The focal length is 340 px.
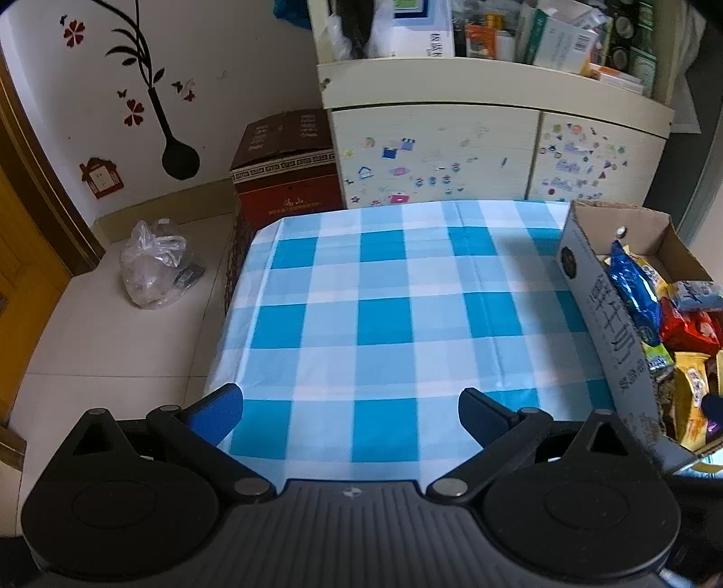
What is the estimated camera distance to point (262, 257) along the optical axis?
1.365ft

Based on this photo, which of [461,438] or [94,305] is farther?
[94,305]

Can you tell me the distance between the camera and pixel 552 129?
33.5cm

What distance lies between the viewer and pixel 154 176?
0.86 meters

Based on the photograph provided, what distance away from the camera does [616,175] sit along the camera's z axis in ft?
1.21

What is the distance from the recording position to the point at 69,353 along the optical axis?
0.73 m

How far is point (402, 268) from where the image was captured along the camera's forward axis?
0.37m

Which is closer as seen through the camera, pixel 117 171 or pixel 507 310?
pixel 507 310

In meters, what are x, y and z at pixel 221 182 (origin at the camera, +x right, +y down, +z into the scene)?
(-0.395, -0.386, 0.911)

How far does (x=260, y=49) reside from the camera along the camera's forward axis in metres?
0.61

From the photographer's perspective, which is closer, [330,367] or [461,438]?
[461,438]

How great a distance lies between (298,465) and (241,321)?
0.563 ft

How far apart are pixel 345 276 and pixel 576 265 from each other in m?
0.26

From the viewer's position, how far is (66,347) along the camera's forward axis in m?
0.74

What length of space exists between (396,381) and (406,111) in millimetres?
299

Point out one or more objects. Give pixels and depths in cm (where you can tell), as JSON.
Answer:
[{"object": "clear plastic bag", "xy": [154, 267]}, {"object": "red-brown carton", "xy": [285, 168], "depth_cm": 57.6}, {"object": "cream cabinet", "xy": [452, 149], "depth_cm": 37.6}, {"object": "blue-and-white checked cloth", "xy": [384, 290], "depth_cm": 35.4}]

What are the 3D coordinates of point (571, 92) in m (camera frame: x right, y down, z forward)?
(0.277, -0.275, 0.287)

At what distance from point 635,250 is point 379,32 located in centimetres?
41.1
